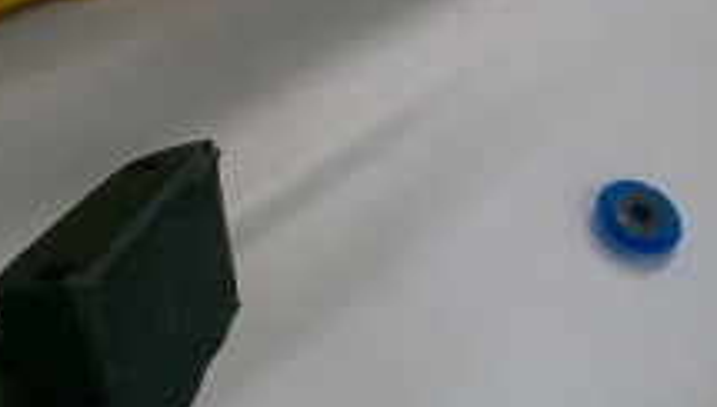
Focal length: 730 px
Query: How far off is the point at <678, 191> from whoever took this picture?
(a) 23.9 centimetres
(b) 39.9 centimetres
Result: a
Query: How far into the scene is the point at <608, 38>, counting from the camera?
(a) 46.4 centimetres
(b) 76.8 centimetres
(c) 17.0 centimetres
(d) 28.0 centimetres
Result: d
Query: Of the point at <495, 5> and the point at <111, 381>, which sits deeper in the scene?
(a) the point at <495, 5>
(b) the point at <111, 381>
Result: a
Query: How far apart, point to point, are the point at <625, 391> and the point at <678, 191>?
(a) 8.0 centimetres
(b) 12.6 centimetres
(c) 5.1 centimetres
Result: a
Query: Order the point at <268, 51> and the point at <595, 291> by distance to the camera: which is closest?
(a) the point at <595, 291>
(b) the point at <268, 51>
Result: a
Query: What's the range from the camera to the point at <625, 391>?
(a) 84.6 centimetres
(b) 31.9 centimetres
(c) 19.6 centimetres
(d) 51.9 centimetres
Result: c
